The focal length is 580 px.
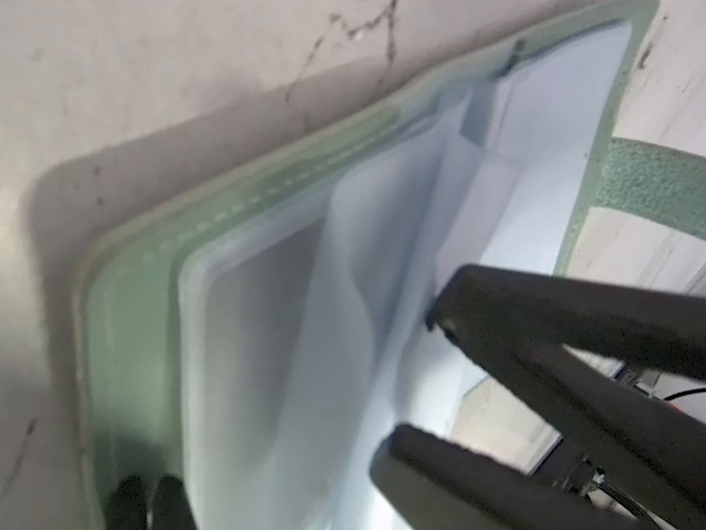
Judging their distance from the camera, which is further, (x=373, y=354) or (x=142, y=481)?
(x=373, y=354)

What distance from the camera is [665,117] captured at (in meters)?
0.235

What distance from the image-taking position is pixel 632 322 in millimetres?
122

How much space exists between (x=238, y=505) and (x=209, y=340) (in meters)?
0.045

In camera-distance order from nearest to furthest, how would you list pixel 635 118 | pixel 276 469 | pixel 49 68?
pixel 49 68 → pixel 276 469 → pixel 635 118

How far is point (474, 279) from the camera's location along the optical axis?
13.2cm

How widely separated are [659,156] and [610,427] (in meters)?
0.092

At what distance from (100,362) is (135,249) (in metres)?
0.015

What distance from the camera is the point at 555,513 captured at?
0.330 feet

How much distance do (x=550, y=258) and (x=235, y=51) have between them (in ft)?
0.494

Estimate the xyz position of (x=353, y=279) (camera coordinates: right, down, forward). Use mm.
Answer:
(-1, 2, 114)

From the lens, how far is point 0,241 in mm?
53

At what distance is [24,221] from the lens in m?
0.054

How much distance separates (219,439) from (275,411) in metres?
0.014

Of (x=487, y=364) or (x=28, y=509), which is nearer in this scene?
(x=28, y=509)

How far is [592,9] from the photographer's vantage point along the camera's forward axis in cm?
14.0

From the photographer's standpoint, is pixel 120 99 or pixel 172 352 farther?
pixel 172 352

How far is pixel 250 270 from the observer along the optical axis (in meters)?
0.087

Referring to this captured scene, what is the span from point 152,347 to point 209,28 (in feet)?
0.132

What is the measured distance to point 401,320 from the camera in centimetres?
13.7

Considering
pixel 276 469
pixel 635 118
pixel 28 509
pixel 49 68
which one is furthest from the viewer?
pixel 635 118

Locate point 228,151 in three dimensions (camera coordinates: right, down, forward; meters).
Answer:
(-0.016, -0.014, 0.074)

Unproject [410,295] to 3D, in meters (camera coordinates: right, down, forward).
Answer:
(0.010, 0.005, 0.135)
